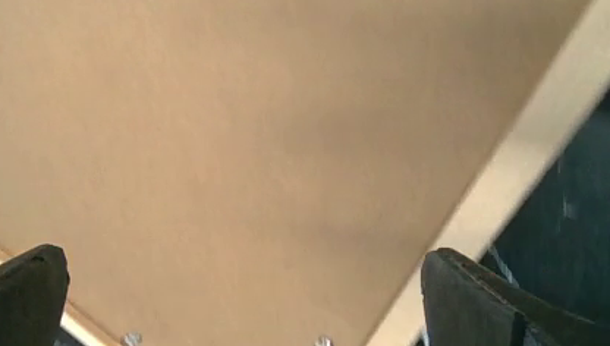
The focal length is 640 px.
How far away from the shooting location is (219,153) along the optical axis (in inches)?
10.28

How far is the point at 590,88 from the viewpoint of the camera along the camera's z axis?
0.170m

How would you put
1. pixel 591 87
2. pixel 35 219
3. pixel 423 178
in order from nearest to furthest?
pixel 591 87, pixel 423 178, pixel 35 219

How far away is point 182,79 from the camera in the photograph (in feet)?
0.827

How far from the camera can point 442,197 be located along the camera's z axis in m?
0.219

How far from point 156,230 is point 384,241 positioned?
0.124 m

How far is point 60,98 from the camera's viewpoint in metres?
0.296

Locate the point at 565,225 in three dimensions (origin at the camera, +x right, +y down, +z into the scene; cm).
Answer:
(8.5, 1.7, 21.1)

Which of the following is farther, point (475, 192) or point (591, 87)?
point (475, 192)

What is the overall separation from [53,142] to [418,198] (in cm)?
19.2

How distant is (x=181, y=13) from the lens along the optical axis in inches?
9.33

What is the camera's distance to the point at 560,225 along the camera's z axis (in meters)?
0.212

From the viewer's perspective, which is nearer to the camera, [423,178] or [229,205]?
[423,178]

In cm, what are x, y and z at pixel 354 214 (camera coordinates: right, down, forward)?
(1.8, 1.6, 24.1)

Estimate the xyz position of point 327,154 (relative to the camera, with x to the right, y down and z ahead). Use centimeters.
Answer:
(0.8, -0.7, 23.4)

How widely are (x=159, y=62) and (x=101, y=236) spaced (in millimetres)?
122

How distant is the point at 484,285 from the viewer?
0.114 metres

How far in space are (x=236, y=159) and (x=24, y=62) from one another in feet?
0.401

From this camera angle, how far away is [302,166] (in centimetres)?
24.2

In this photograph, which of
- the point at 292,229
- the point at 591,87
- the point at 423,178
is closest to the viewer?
the point at 591,87

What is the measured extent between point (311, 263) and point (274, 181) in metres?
0.039

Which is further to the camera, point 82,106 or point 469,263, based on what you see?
point 82,106
